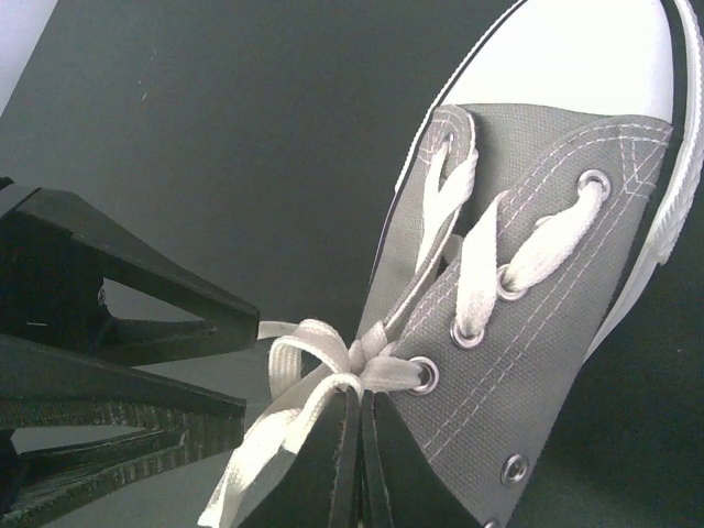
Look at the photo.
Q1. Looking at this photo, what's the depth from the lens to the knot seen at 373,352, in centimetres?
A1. About 10.9 centimetres

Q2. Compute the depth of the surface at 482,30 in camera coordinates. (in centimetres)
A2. About 19.2 centimetres

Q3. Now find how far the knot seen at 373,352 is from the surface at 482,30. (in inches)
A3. About 6.4 inches

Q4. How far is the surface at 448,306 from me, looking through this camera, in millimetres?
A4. About 107 millimetres

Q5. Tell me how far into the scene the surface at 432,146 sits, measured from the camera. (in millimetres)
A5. About 150 millimetres

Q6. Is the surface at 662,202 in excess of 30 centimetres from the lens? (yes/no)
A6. No

